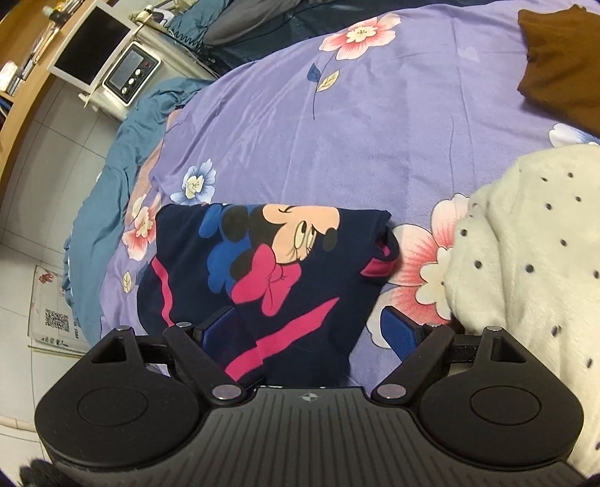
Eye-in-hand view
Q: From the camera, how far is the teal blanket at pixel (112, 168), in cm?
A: approximately 74.2 cm
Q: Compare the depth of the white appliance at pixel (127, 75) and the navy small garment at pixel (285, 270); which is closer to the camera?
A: the navy small garment
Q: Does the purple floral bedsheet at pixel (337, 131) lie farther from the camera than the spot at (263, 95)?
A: nope
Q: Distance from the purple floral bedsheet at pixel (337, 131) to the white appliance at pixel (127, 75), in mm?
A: approximately 1034 mm
